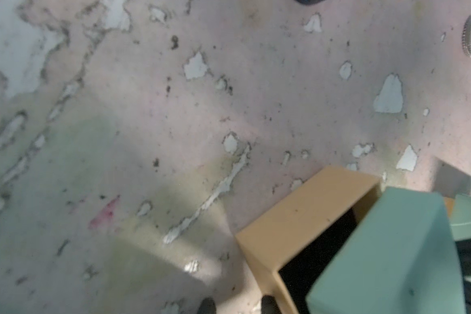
Sideways move to line up with the tan box at <301, 213>, please.
Close to 2.2cm right.
wrist camera vertical offset from the gripper axis to the tan box at <301, 213>
Should be 2.7cm up.
how far do I still have to push forward to be even with the tan box at <301, 213>
Around 1.1cm forward.
